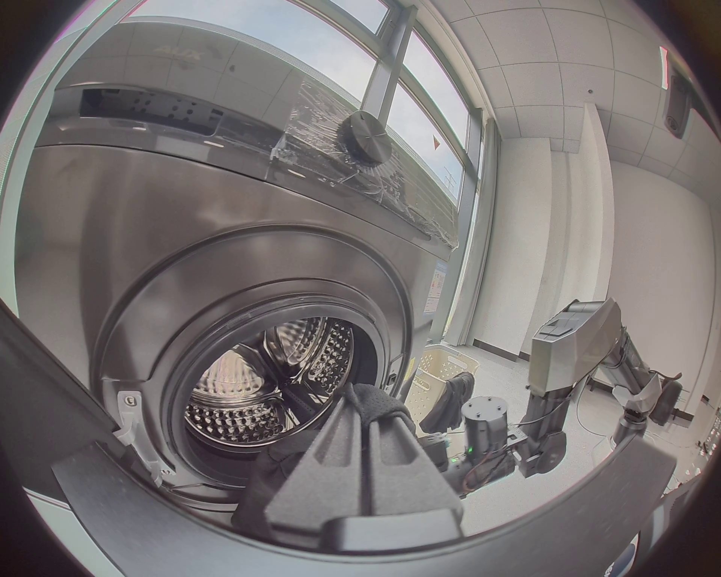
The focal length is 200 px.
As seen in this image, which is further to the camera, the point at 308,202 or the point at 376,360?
the point at 376,360

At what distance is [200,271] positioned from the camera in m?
0.12

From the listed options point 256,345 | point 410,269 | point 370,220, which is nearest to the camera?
point 370,220

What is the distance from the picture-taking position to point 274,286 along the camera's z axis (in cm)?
16.7

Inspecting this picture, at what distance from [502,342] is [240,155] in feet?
8.39

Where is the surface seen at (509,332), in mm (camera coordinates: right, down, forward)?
(1674, 492, 1825)

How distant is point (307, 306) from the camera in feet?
0.61

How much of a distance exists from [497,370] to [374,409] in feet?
6.96

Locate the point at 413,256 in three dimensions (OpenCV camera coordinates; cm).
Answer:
(8.1, -4.7, 28.4)

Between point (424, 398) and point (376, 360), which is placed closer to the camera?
point (376, 360)

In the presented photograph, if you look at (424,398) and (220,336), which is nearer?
(220,336)

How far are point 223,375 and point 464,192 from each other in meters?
2.36

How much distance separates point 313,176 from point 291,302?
11.4 centimetres

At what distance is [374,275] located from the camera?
0.25 metres

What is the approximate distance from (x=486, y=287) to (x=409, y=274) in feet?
7.16

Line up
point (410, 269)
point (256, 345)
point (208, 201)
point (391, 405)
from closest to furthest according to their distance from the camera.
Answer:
point (391, 405) < point (208, 201) < point (410, 269) < point (256, 345)

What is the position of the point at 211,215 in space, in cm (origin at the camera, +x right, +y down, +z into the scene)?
(-10.1, -5.0, 10.8)

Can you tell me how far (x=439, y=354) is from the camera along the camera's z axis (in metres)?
0.96

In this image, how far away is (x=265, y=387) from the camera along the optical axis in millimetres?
502

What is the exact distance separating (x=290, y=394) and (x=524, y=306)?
2334 mm

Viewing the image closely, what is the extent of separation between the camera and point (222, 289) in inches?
5.34

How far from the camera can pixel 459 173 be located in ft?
5.61

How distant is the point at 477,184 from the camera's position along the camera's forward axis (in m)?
1.84
